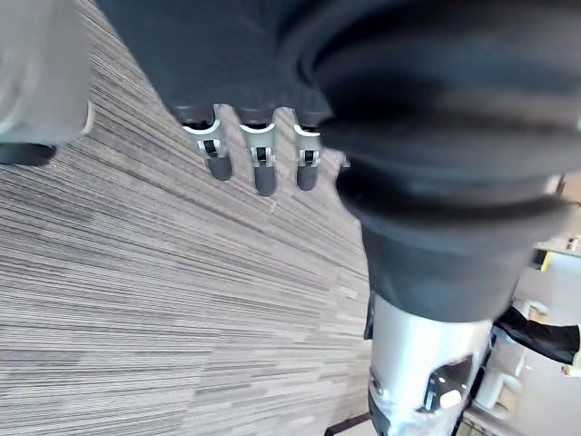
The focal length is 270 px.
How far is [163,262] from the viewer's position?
1.899 feet

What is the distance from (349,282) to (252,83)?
43.86 inches

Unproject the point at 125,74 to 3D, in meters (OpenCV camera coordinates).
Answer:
(-0.286, -0.259, 0.452)

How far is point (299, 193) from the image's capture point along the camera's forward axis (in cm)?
80.0

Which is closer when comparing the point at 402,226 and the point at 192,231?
the point at 402,226

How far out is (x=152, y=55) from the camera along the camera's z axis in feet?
0.204

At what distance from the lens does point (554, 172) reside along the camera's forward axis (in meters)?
0.064

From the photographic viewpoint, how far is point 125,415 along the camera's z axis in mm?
610

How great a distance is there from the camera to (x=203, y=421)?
776 mm

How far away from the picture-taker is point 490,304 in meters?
0.077

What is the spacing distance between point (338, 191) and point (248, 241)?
0.650 meters

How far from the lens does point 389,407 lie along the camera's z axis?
0.131 m

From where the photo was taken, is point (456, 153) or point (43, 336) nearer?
point (456, 153)

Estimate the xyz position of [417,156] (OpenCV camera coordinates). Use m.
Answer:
(0.025, -0.015, 0.057)

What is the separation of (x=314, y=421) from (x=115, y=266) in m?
1.145

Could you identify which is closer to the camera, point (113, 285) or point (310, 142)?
point (310, 142)

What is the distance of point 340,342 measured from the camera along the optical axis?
1206 millimetres

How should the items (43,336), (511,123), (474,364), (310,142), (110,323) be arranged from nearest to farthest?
(511,123) < (474,364) < (310,142) < (43,336) < (110,323)

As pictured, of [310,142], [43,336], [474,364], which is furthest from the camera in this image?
[43,336]

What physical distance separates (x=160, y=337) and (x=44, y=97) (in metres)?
0.552

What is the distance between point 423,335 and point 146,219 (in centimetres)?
56.0

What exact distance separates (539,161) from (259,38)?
0.067 metres

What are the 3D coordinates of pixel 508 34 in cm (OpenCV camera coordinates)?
(3.5, -3.3, 4.4)
